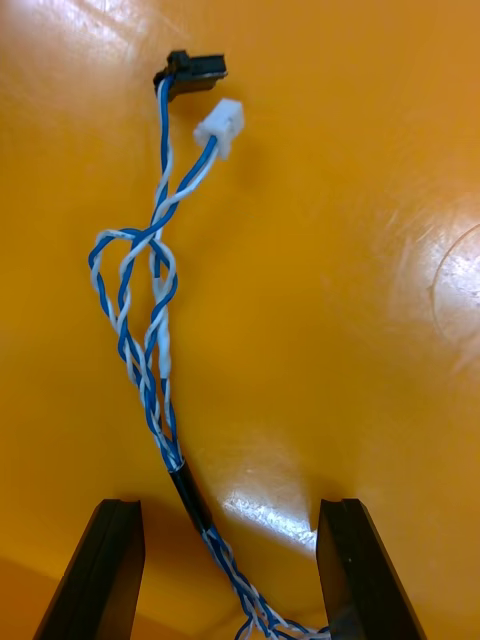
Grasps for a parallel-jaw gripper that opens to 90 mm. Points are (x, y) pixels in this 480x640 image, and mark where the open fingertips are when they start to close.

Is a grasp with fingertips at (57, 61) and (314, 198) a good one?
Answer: Yes

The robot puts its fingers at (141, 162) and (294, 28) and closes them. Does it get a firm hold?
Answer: No

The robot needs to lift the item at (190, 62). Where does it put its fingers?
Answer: [[77, 80], [282, 205]]

